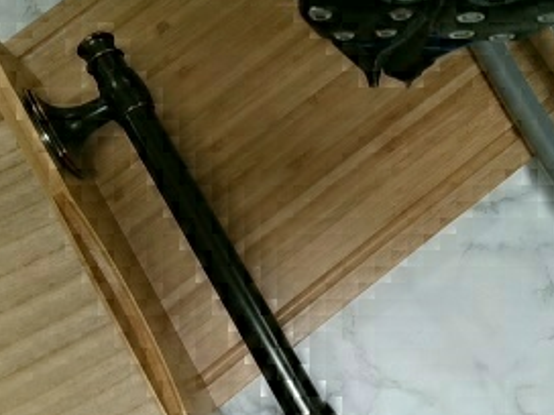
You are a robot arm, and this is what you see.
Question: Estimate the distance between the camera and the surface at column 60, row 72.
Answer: It's 17.5 inches away.

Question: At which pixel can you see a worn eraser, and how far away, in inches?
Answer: I can't spot any worn eraser.

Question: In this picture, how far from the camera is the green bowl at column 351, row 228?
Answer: This photo doesn't show any green bowl.

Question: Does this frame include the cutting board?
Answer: Yes

